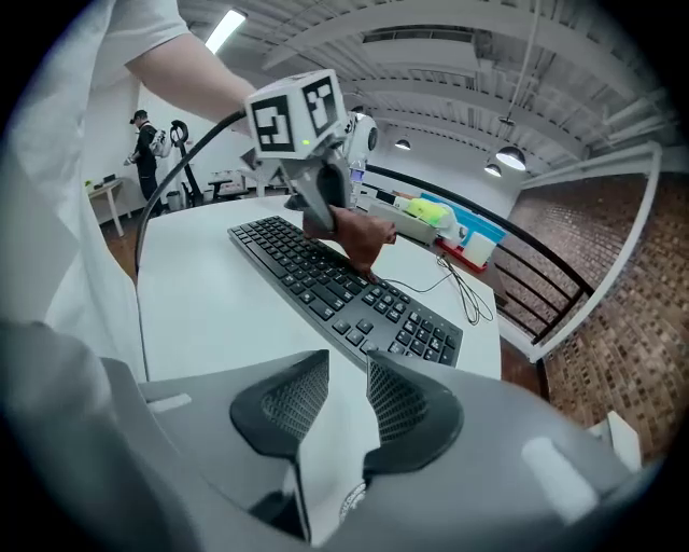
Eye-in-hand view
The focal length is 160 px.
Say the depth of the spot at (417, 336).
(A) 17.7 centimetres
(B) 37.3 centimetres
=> (A) 17.7 centimetres
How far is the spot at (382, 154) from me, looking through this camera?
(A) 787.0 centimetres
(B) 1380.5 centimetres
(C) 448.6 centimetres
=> (C) 448.6 centimetres
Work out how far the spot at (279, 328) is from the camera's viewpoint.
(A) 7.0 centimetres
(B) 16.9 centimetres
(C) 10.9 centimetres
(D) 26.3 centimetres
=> (B) 16.9 centimetres
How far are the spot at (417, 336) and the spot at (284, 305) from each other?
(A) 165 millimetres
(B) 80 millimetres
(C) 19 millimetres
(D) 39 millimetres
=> (A) 165 millimetres
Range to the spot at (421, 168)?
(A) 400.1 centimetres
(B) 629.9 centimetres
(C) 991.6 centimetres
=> (A) 400.1 centimetres
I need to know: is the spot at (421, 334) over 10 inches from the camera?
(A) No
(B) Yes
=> (A) No
